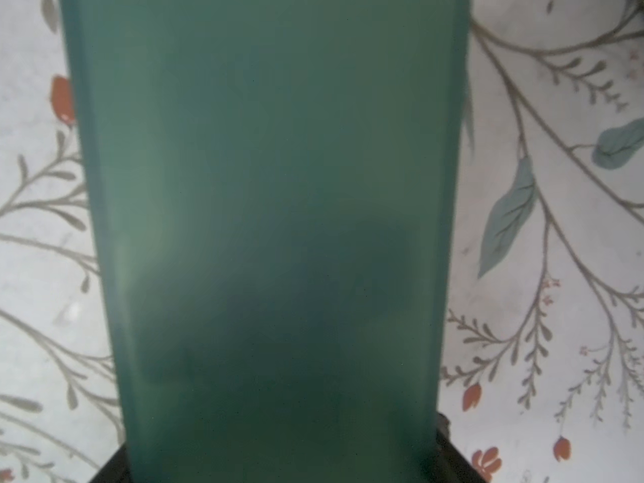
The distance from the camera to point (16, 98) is 2.9 inches.
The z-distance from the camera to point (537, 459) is 5.8 inches.
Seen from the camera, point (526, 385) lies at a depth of 5.5 inches.
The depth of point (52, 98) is 3.0 inches.
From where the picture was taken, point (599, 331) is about 5.8 inches away.
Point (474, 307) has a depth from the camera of 4.9 inches.
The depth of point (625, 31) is 5.0 inches.
